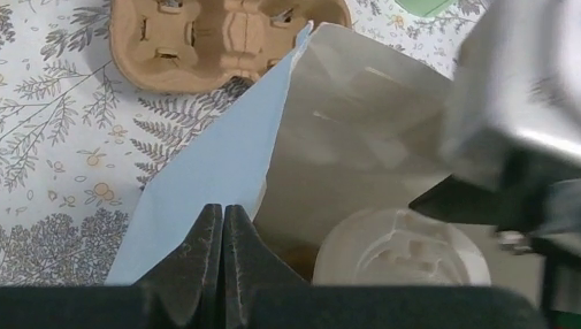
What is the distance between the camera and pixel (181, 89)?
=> ~15.4 inches.
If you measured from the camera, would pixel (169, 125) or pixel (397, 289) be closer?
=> Pixel (397, 289).
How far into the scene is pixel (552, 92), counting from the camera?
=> ~3.8 inches.
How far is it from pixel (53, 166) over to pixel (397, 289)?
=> ~14.9 inches.
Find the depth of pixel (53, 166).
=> ~14.3 inches.
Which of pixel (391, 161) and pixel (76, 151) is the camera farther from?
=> Pixel (76, 151).
